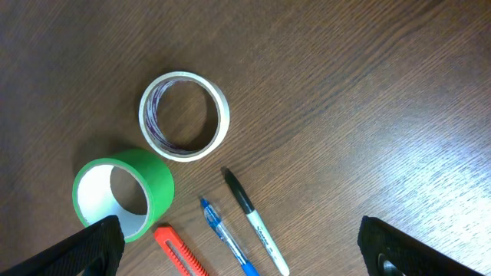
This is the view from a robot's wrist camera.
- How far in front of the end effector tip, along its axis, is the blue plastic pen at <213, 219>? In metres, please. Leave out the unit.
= 0.144
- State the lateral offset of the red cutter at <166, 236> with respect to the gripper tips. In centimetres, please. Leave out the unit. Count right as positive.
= -9.1
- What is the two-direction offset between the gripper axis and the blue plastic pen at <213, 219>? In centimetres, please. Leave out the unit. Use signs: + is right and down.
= [-3.4, 13.0]
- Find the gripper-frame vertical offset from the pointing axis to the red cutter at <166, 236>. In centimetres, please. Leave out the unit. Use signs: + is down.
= 15.4
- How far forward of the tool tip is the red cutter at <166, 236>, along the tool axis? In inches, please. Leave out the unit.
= 5.6
